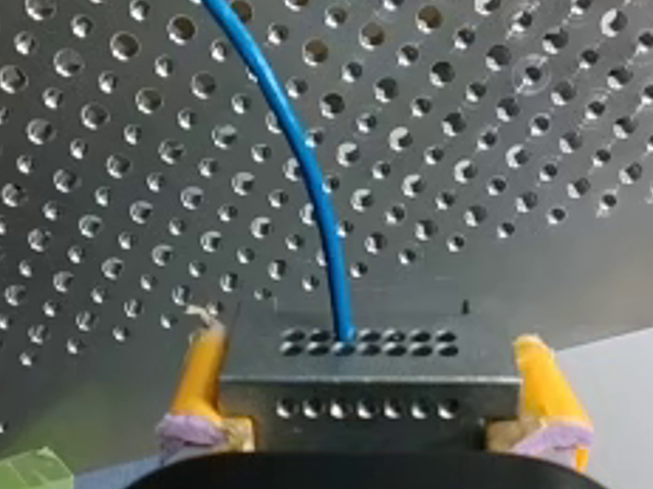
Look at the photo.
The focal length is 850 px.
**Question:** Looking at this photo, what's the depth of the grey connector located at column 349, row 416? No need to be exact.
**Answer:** 11 cm.

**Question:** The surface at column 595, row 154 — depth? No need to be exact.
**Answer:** 31 cm.

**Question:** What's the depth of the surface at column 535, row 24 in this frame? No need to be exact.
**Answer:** 28 cm.

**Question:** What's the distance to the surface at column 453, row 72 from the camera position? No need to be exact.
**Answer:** 29 cm.

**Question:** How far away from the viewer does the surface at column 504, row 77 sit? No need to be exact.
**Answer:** 29 cm.

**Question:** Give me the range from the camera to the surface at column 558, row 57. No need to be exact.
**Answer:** 29 cm.

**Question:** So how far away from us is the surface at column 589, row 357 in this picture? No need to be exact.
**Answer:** 37 cm.

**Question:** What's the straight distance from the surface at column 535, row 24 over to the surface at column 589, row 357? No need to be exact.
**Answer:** 16 cm.

